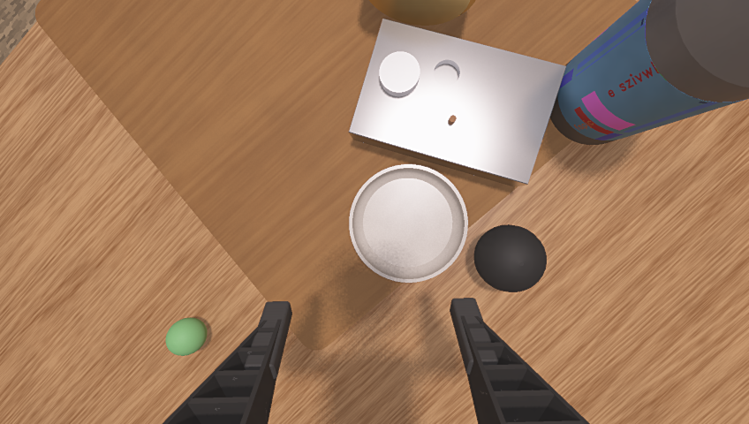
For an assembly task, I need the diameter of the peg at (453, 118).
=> 0.4 centimeters
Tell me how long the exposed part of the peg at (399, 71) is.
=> 0.7 centimeters
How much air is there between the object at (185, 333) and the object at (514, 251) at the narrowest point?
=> 19.9 centimeters
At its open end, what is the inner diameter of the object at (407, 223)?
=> 7.5 centimeters
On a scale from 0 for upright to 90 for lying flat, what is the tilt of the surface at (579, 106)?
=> 0 degrees
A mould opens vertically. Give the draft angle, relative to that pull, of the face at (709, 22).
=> 32 degrees
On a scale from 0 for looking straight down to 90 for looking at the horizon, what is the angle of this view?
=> 5 degrees
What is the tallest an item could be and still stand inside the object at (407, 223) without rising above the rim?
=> 1.3 centimeters
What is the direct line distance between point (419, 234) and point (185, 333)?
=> 17.7 centimeters
